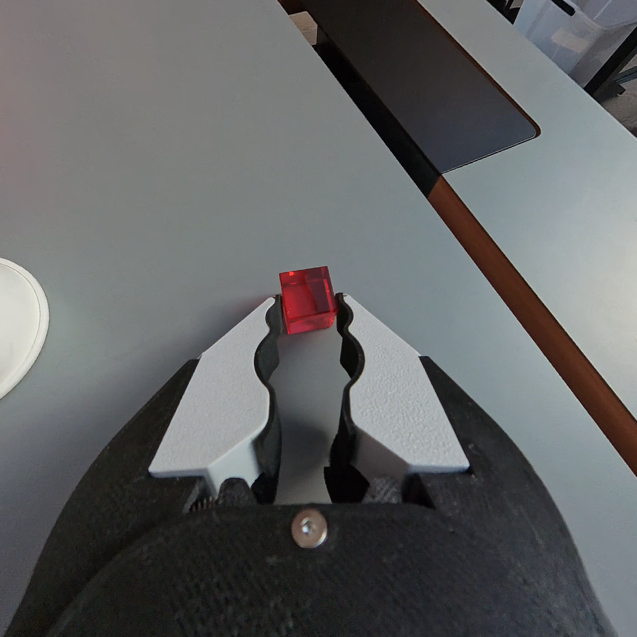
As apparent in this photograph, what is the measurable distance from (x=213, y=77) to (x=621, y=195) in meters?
0.300

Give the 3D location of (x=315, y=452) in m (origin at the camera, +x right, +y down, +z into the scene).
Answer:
(-0.002, 0.063, 0.136)

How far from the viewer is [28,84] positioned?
0.666ft

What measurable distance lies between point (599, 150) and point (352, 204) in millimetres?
192

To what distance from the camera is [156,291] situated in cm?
15.8

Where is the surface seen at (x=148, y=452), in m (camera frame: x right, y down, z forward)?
(-0.039, 0.030, 0.065)

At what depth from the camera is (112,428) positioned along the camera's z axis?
0.133 m

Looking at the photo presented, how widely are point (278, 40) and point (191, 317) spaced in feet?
0.788

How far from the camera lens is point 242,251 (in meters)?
0.171

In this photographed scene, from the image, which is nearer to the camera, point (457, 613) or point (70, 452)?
point (457, 613)

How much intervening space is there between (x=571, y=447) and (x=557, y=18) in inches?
71.13

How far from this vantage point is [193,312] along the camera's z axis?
15.6cm

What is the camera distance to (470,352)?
0.522ft

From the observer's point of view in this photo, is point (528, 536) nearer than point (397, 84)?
Yes

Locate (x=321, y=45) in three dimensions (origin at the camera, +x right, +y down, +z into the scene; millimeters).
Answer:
(1, -230, 253)

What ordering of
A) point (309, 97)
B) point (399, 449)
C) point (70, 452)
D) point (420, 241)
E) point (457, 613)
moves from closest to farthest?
point (457, 613)
point (399, 449)
point (70, 452)
point (420, 241)
point (309, 97)

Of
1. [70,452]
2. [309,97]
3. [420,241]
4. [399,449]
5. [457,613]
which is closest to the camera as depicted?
[457,613]

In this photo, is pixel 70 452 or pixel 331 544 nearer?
pixel 331 544

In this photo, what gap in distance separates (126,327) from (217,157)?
123mm

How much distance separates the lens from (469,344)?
6.33 inches

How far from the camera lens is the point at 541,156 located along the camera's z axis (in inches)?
8.44

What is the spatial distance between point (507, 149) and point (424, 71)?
0.093 metres

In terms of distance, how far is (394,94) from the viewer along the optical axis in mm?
226
